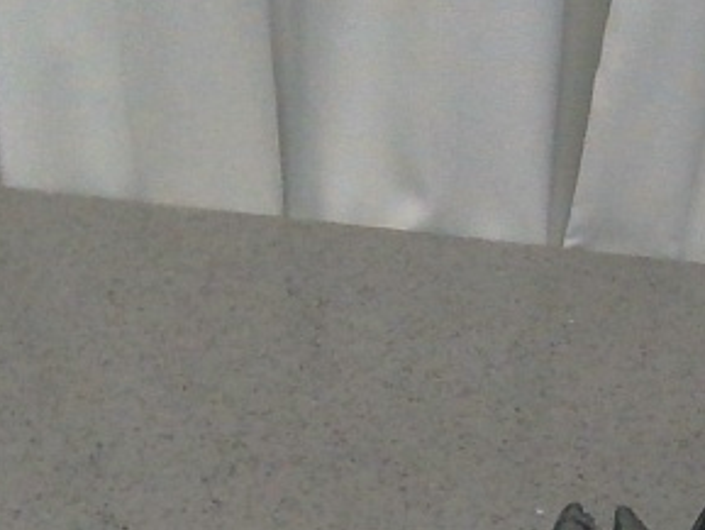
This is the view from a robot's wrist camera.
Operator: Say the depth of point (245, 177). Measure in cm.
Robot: 68.8 cm
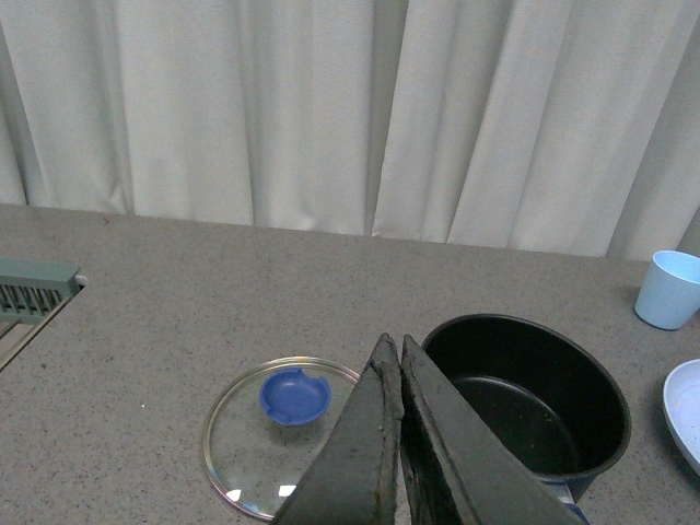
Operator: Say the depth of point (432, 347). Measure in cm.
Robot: 40.0 cm
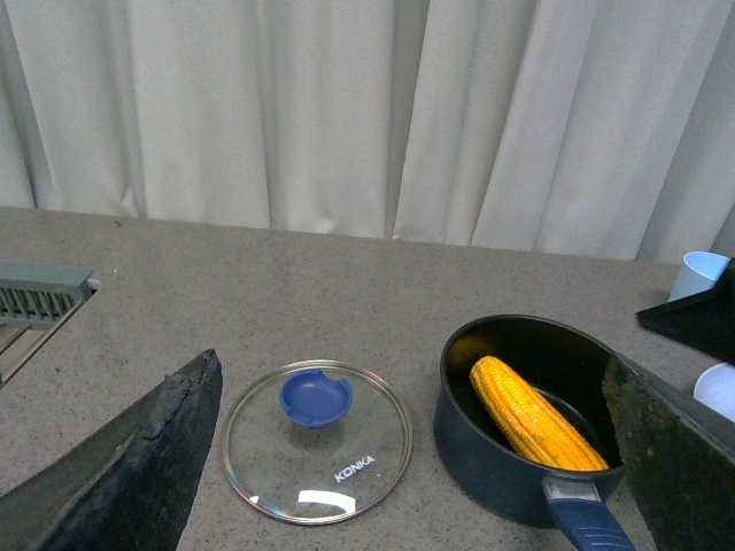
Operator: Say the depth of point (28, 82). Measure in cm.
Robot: 62.1 cm
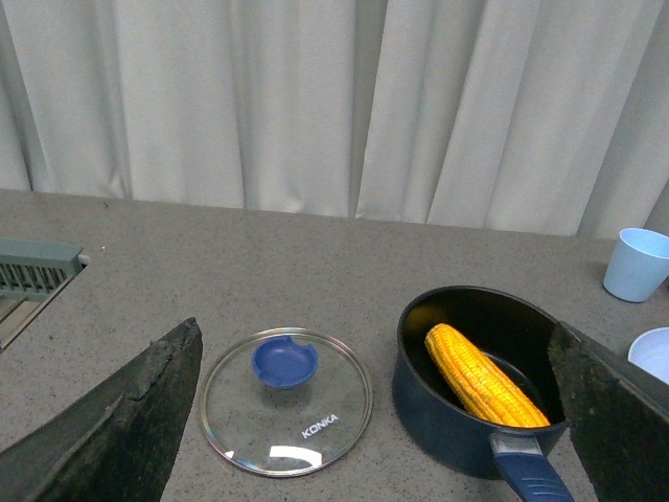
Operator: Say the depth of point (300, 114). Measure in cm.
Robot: 63.4 cm
